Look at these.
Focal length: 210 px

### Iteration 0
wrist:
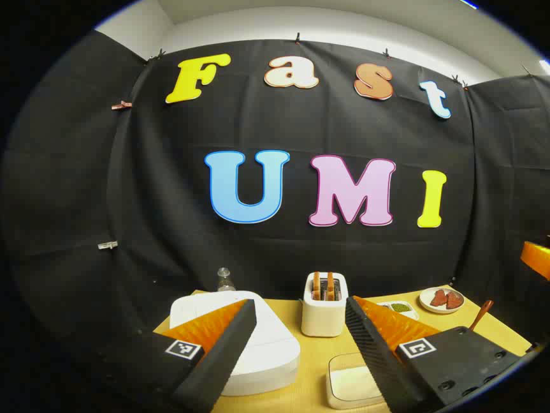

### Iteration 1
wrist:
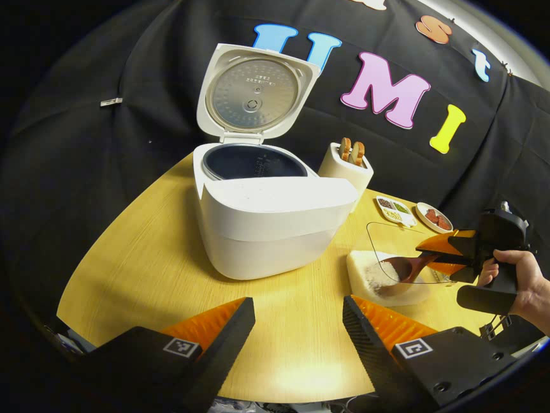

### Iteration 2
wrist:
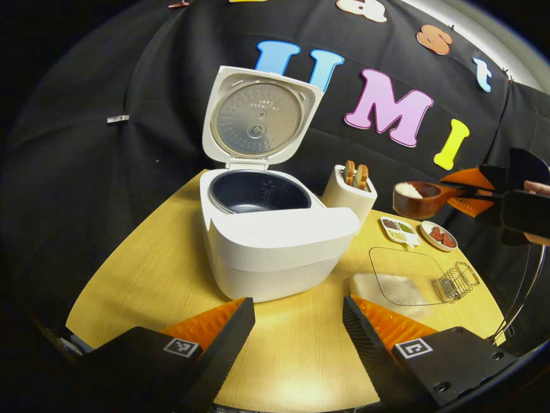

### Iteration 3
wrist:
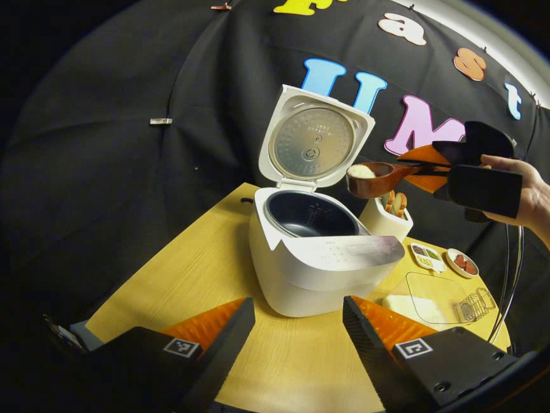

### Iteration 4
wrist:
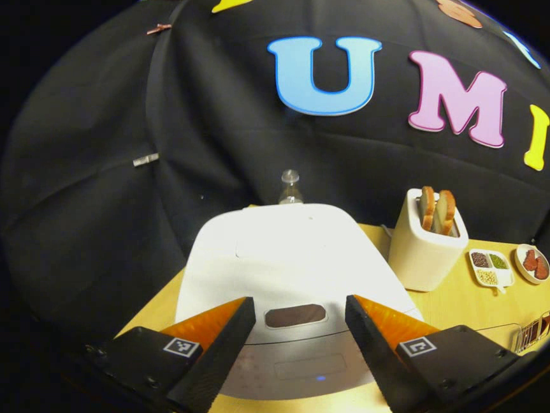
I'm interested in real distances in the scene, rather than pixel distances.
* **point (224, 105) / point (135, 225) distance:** 23.5 inches
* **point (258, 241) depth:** 10.1 inches
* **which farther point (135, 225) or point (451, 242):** point (135, 225)
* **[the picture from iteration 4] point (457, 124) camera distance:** 13.4 inches
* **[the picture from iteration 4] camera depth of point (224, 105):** 21.8 inches
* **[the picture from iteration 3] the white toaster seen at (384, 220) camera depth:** 19.4 inches
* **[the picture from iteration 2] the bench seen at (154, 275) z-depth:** 12.9 inches
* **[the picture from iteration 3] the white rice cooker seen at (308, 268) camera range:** 9.2 inches
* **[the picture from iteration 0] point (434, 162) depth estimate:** 27.0 inches
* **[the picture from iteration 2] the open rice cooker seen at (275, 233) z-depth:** 9.4 inches
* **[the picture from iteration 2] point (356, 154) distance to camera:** 29.0 inches
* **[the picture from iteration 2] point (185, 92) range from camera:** 23.8 inches
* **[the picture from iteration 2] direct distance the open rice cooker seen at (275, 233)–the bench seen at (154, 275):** 10.9 inches
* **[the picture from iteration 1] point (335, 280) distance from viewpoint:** 14.4 inches
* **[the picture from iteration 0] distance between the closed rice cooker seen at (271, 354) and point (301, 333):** 12.7 inches
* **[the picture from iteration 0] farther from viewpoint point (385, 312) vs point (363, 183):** point (363, 183)
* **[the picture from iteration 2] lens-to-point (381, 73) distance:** 21.4 inches
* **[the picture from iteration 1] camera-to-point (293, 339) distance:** 9.8 inches
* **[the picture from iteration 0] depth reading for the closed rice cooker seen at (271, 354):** 9.8 inches
